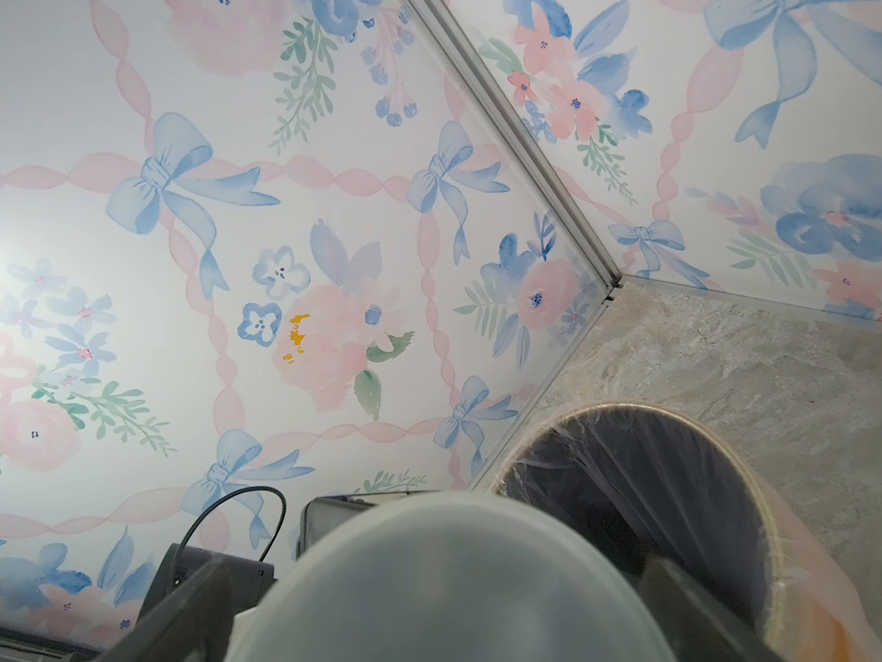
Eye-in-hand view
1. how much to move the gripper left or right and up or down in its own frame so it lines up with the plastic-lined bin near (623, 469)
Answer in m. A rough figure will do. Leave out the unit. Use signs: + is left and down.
[-0.16, 0.18]
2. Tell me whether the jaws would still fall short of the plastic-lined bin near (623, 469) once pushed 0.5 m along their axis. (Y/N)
N
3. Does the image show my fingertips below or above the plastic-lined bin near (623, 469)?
below
